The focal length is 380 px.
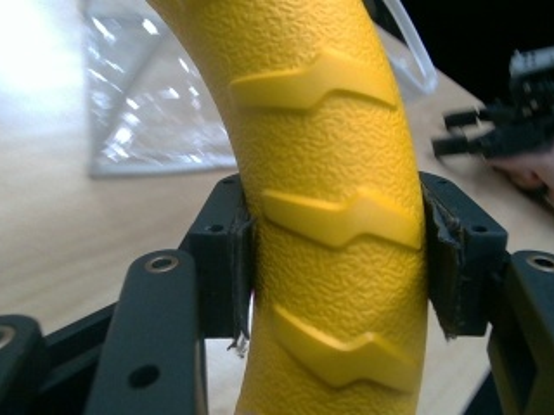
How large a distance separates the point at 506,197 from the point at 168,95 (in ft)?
1.299

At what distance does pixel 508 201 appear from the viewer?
424 millimetres

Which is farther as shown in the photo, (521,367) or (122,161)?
(122,161)

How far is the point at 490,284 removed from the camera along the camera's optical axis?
0.074 meters

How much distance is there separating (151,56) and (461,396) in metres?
0.426

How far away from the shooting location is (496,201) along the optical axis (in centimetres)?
41.6

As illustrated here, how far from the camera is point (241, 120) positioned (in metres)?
0.081

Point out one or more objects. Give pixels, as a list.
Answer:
- yellow ring [322, 130]

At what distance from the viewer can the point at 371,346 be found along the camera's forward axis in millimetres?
77

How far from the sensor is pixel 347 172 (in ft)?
0.246

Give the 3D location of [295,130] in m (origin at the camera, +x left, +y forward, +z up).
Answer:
(-0.004, 0.076, 0.015)

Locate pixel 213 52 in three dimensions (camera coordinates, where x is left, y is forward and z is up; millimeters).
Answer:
(13, 79, 32)

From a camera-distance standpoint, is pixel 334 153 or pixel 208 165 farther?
pixel 208 165

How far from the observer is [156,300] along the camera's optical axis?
0.209ft

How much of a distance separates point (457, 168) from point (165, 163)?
333mm

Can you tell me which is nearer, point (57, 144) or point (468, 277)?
point (468, 277)

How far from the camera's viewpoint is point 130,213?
281 mm

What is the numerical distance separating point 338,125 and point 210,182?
255mm
